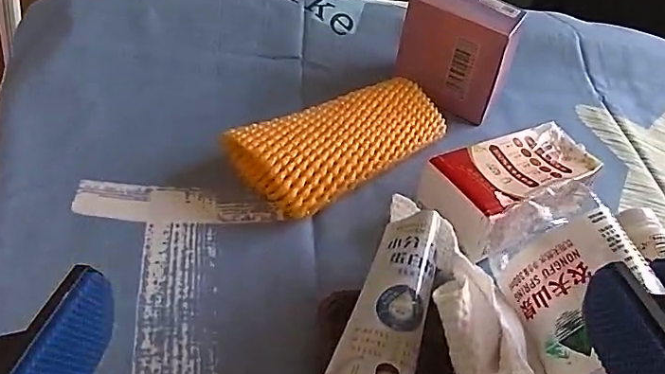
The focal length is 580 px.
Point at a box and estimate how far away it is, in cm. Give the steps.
Position in the image: (459, 34)
Opposite edges: (404, 25), (505, 71)
Span in the image = √((505 − 404)² + (71 − 25)²) = 111 px
Real span ≈ 7.8 cm
Depth = focal length × real span ÷ span in the image = 580 × 7.8 ÷ 111 = 40.8 cm
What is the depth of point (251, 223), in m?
0.303
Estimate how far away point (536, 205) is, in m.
0.310
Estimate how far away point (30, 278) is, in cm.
24.6
